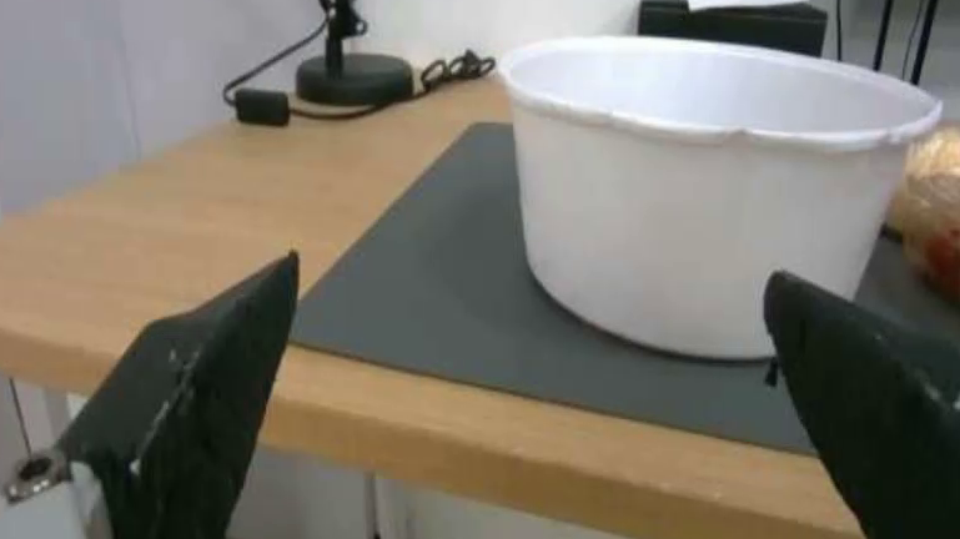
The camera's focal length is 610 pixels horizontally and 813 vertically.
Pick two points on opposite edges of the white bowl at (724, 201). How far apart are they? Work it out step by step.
Real span ≈ 17.5 cm
Edge pixels: (520, 179), (881, 218)
Span in the image = √((881 - 520)² + (218 - 179)²) = 363 px
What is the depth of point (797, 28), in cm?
64.9
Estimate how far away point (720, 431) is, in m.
0.27
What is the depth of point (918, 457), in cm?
8.5
